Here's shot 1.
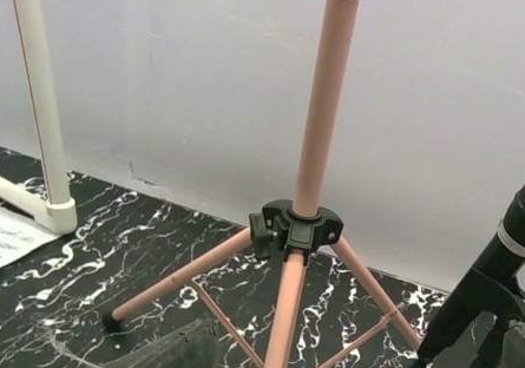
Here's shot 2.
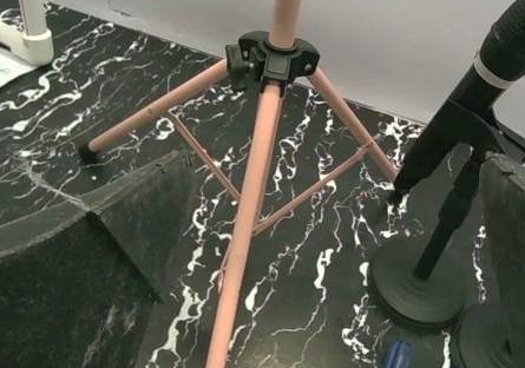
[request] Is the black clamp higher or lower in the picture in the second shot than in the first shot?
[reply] higher
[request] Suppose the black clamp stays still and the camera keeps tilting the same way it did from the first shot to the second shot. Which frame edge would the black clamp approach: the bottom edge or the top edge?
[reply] the top edge
